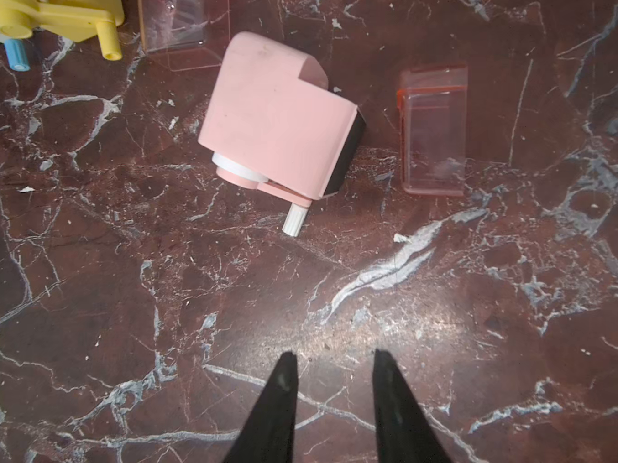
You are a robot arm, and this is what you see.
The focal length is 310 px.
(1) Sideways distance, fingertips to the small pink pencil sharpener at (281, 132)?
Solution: Around 2.8 centimetres left.
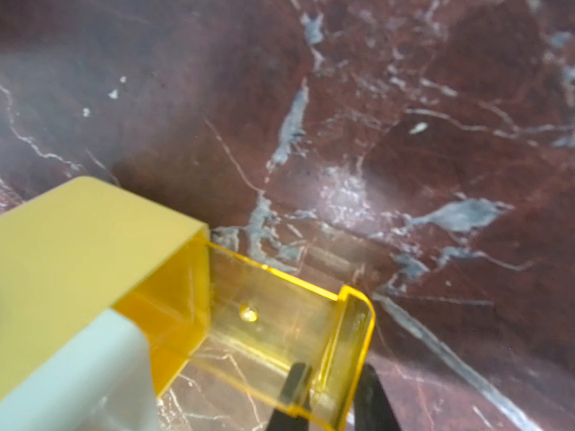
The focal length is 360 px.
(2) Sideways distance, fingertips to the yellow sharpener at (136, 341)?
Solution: Around 4.1 centimetres left.
